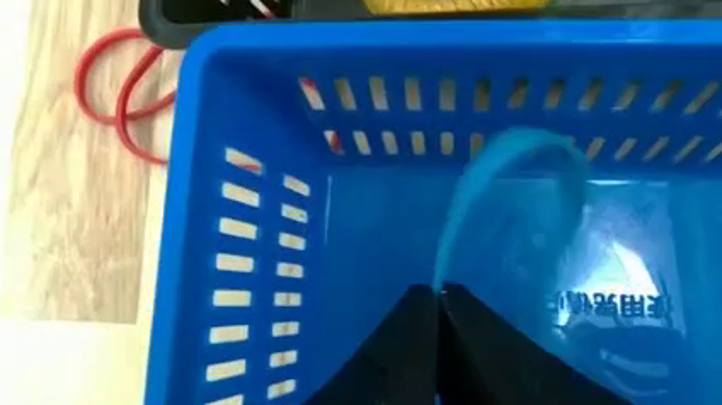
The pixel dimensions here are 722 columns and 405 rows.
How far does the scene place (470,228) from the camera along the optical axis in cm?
14.2

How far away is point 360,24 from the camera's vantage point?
97mm

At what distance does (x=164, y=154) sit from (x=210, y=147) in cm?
6.8

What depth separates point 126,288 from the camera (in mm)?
158

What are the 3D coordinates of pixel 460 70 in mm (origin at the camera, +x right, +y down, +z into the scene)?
(19, -24, 102)

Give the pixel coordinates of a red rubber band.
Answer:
(116,82)

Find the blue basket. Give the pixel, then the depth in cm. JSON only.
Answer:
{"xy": [246, 271], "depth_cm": 11.6}

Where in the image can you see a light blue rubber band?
(520, 194)

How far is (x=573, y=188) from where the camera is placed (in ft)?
0.458

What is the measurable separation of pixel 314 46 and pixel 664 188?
0.096 meters

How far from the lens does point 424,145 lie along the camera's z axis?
0.449ft

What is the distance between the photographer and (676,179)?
136mm

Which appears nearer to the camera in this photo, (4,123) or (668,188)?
(668,188)

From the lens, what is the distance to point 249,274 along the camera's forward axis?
0.117 m

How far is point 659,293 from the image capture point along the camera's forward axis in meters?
0.133

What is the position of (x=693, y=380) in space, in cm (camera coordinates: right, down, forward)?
(8.1, 4.3, 12.9)

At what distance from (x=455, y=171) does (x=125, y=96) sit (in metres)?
0.099

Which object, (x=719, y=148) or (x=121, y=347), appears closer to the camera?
(x=719, y=148)
